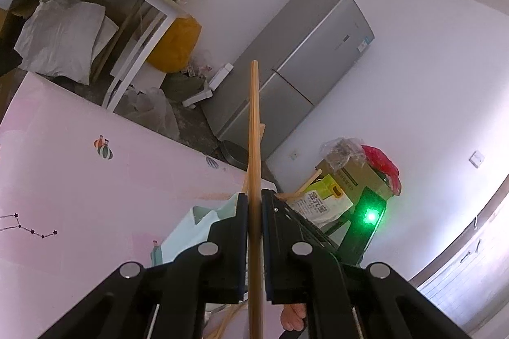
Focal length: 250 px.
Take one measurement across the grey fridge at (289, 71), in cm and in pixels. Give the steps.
True span ≈ 82.0 cm
Endpoints: (252, 41), (323, 99)
Span in the image = sqrt((323 - 252)^2 + (99 - 41)^2) = 92 px
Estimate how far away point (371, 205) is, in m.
0.221
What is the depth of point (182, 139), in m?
1.666
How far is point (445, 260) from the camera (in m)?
1.469
